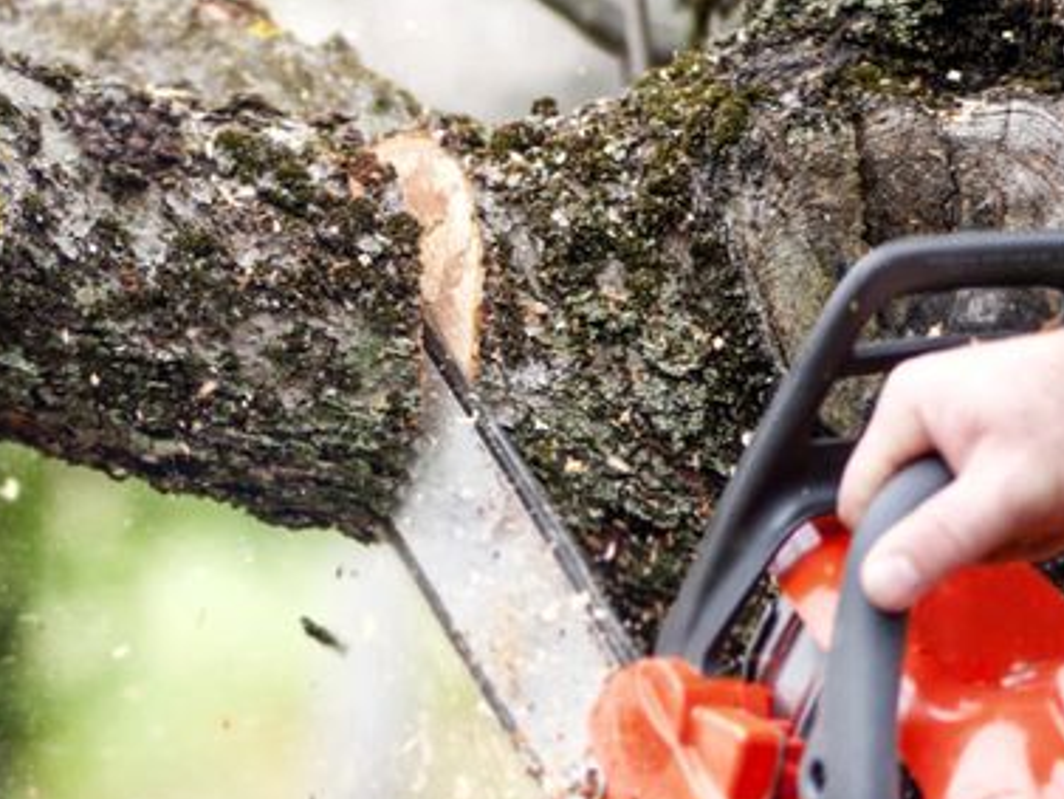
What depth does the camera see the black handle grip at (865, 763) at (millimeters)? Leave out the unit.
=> 934
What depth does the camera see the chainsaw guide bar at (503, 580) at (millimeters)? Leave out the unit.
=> 1236
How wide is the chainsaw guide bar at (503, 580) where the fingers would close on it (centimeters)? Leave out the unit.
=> 5.8
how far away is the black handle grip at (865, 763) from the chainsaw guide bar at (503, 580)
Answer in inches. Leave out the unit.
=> 12.5
